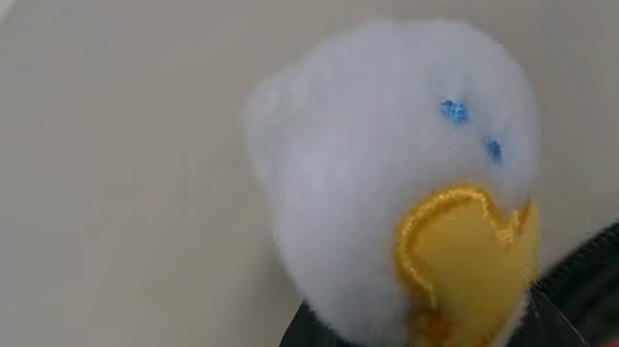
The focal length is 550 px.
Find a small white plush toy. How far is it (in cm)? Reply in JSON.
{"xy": [394, 142], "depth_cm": 6.3}
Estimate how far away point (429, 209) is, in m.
0.060
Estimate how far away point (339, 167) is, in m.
0.062
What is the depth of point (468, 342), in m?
0.064
